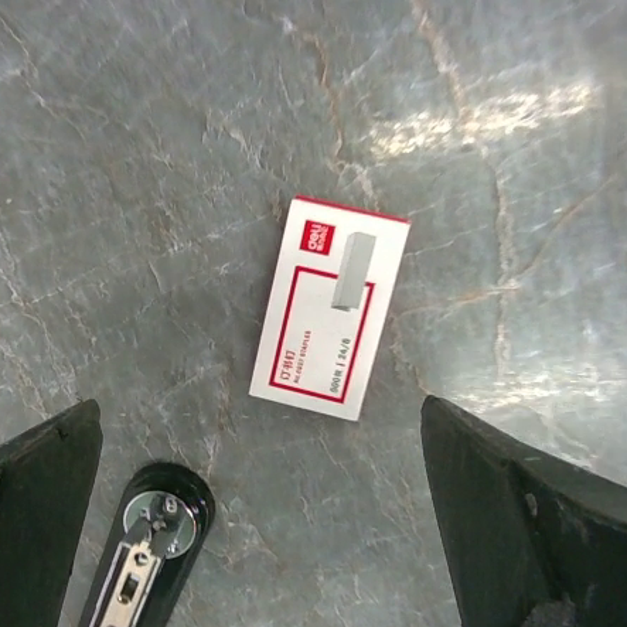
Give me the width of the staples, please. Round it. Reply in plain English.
Around 4 cm across.

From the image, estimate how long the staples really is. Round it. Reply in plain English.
It measures roughly 7 cm.

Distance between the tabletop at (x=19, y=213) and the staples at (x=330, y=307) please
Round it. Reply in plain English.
Around 12 cm, point to point.

